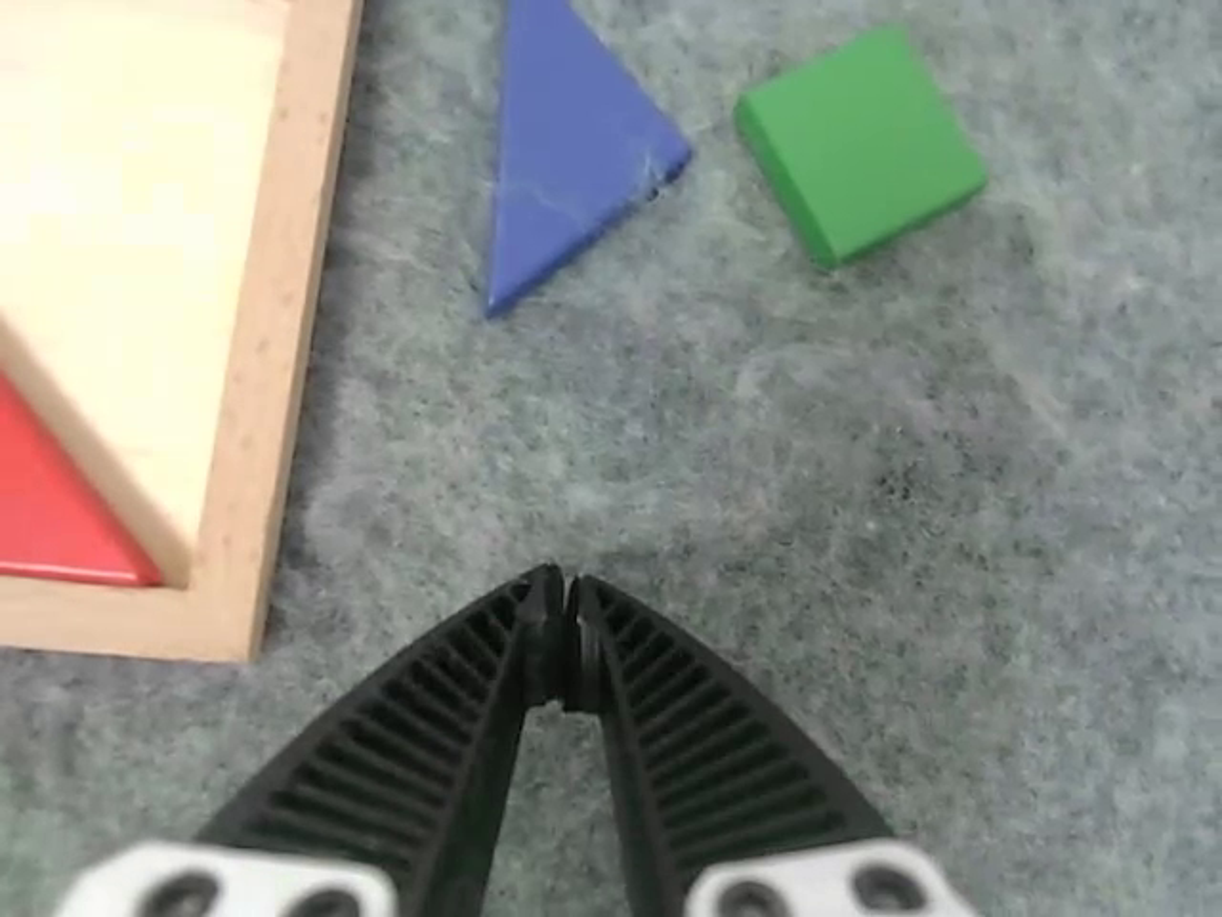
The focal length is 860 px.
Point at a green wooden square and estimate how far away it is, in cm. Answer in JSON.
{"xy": [860, 138], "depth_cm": 16.5}
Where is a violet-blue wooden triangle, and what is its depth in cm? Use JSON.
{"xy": [566, 142], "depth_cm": 15.6}
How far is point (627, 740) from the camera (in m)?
0.095
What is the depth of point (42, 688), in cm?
13.4
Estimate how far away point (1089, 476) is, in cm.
17.2
